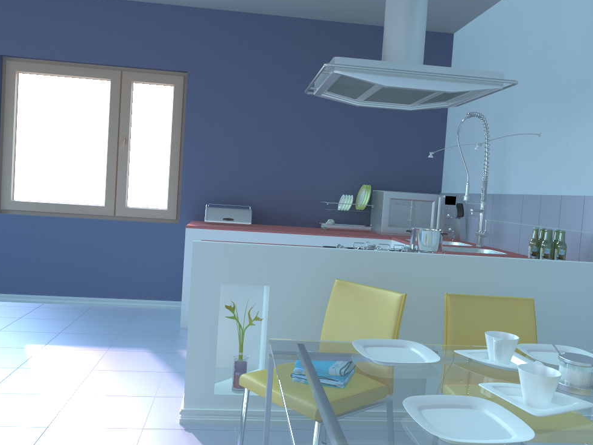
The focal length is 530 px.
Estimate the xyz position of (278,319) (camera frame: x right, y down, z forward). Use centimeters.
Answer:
(-8, 43, 237)

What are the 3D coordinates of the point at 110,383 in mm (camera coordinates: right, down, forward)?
(-957, 826, 2750)

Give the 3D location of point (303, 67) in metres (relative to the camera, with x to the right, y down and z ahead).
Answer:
(0.06, -1.30, 4.50)

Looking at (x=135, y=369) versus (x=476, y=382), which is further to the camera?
(x=135, y=369)

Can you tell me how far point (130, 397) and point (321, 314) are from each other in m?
1.03

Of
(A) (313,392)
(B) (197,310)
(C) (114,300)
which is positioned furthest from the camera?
(C) (114,300)

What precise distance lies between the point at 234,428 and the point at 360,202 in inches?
100

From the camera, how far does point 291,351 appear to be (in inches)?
59.8

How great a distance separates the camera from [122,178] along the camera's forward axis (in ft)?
14.5

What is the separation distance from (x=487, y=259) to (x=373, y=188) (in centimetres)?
222

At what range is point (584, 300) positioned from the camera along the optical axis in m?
2.54

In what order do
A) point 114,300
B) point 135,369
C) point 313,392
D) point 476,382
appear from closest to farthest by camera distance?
point 313,392 → point 476,382 → point 135,369 → point 114,300

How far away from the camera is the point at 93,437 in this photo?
7.09ft

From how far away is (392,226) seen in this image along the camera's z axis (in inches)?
169

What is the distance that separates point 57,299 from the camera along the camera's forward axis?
4.38 metres

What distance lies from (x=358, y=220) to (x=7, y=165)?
2.93 metres

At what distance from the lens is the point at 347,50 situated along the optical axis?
4533 mm

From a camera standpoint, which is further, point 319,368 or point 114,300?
point 114,300

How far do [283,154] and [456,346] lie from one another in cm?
306

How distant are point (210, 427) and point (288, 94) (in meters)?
2.95

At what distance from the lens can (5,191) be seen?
433 cm

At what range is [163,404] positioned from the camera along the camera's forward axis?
2.53 metres

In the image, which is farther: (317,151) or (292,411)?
(317,151)
